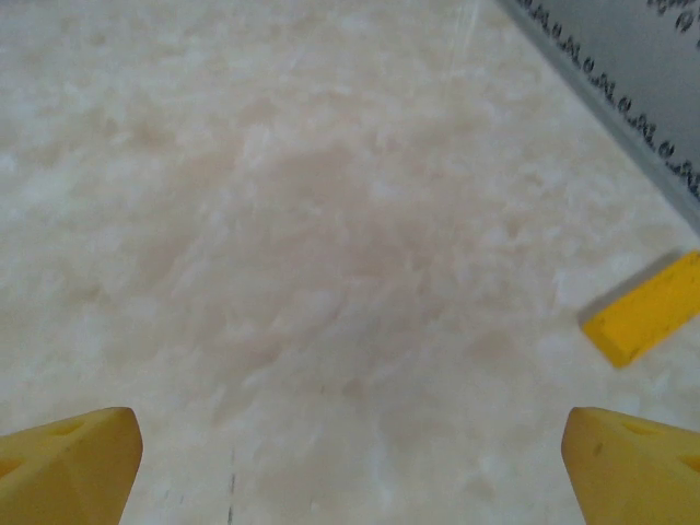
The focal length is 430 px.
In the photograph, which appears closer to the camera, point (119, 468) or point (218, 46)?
point (119, 468)

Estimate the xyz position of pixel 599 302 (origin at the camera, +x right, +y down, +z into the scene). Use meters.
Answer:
(0.151, 0.021, 0.259)

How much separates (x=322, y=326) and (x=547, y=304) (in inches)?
5.34

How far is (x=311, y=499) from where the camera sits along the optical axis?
0.206 meters

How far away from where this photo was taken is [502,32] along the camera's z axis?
1.284 feet

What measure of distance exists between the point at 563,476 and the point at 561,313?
0.090 metres

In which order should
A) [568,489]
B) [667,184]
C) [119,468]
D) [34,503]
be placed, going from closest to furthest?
[34,503]
[119,468]
[568,489]
[667,184]

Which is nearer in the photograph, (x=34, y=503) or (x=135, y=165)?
(x=34, y=503)

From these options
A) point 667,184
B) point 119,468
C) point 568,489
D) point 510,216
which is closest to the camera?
point 119,468

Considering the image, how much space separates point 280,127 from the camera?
32.9cm

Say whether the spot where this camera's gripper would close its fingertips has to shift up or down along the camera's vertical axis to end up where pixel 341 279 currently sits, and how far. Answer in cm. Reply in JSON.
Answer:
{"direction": "up", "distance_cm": 2.8}

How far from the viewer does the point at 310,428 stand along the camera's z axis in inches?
8.77

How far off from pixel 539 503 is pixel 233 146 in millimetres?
294

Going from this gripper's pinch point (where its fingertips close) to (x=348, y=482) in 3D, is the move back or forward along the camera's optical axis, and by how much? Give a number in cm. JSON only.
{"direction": "forward", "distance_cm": 11.7}

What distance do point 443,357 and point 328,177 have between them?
5.78 inches

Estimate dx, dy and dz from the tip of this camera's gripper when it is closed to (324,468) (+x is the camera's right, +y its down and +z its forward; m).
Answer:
(-0.014, 0.065, 0.120)

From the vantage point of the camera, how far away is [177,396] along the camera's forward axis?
0.755ft

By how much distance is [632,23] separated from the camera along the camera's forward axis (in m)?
0.366

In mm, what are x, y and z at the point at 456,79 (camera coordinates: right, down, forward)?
(89, -157, 358)

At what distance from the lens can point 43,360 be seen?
239 millimetres

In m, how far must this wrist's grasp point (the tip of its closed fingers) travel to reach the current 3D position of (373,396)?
0.142

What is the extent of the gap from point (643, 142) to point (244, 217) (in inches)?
14.14

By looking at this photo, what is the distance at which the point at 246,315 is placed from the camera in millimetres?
253

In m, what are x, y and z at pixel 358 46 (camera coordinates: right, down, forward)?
(0.007, -0.195, 0.379)

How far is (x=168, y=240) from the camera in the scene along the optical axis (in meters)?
0.279

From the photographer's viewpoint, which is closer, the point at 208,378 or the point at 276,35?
the point at 208,378
